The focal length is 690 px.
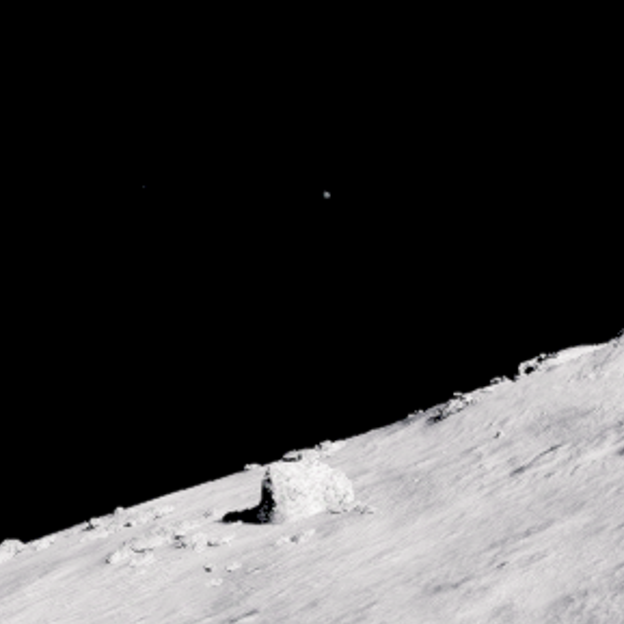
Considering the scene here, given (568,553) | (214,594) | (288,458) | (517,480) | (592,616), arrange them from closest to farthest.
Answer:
(592,616), (568,553), (214,594), (517,480), (288,458)

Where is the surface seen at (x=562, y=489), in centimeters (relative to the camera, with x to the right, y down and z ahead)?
(624, 470, 1812)

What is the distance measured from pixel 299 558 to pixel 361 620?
6244 millimetres

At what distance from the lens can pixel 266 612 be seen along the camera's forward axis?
606 inches

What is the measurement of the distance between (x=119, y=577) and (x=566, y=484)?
47.2 ft

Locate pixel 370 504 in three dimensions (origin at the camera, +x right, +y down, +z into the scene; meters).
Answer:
(1.92, 6.77, 23.39)

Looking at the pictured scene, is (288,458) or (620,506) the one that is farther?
(288,458)

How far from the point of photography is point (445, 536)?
1730 cm

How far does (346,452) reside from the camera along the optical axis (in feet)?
125

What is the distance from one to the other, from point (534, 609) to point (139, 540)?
59.3ft

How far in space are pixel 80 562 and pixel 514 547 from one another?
1839 centimetres

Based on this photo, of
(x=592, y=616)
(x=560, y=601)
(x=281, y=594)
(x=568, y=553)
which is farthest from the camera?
(x=281, y=594)

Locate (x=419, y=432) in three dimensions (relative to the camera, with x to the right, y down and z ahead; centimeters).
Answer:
(546, 671, 3680)

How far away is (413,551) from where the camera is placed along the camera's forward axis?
16886mm

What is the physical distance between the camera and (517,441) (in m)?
27.0

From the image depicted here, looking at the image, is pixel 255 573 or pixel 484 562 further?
pixel 255 573

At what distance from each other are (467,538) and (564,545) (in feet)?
9.94

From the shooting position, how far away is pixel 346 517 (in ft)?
73.7

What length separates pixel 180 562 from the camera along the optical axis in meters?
22.1

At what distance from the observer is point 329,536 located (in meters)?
20.6

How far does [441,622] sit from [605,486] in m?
6.91

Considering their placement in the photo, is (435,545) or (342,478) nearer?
(435,545)

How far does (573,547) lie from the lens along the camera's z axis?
44.5ft
